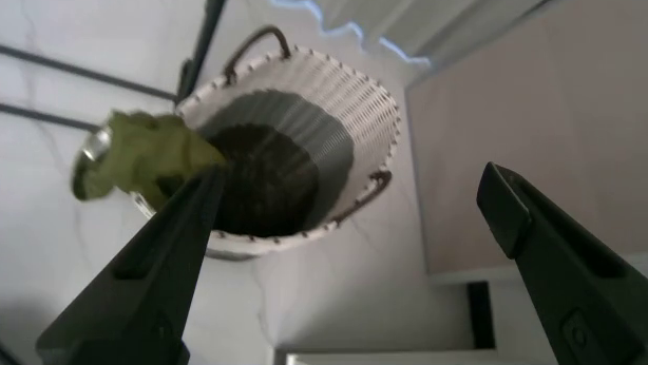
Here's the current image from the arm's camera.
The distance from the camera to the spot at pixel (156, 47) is 96.7 cm.
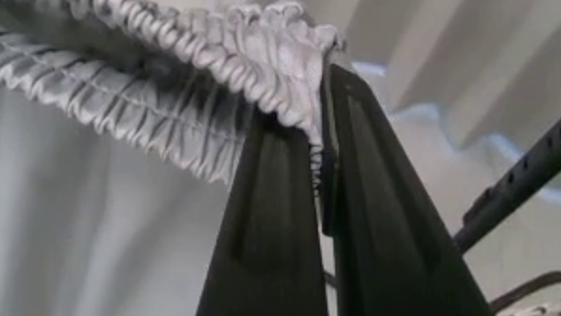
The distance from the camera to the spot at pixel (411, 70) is 134.5 cm.
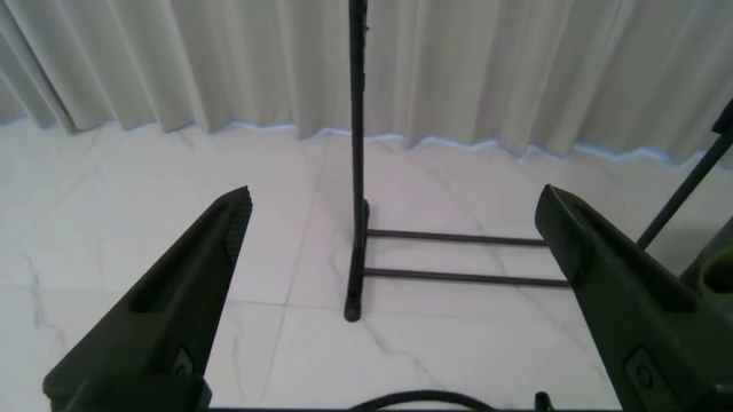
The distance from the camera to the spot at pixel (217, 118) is 144.1 cm.
